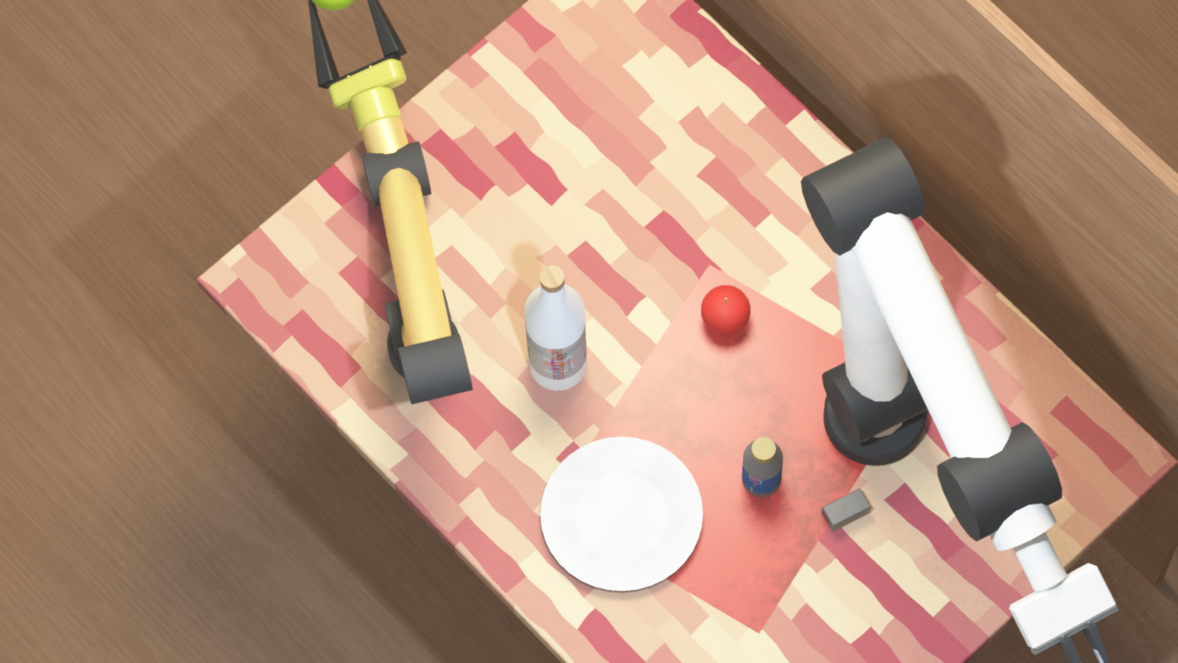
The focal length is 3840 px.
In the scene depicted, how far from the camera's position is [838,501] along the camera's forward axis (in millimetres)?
4893

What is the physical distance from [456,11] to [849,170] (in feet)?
5.09

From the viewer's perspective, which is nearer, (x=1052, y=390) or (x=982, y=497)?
(x=982, y=497)

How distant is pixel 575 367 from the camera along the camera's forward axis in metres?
4.92

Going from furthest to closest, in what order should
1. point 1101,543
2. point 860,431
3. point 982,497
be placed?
point 1101,543
point 860,431
point 982,497

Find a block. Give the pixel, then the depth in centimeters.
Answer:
(846, 510), 488.8 centimeters

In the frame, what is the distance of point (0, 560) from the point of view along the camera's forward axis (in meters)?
5.57

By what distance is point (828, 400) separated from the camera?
4.90 meters

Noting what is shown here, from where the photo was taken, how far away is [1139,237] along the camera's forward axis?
466.3 cm

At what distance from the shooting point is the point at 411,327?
15.678 feet

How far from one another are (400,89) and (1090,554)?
1257mm

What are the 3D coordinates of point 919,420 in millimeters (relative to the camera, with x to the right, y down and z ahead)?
(424, 114, 4921)

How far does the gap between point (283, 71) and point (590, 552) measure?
49.44 inches

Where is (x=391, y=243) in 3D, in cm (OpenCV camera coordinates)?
(-25.3, -11.3, 491.9)

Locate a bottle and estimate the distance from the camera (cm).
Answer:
[555, 332], 480.1 cm

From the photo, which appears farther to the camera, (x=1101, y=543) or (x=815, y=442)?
(x=1101, y=543)

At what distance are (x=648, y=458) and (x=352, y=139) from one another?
107.1cm

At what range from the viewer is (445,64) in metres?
5.84

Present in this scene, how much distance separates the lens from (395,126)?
5.04 meters
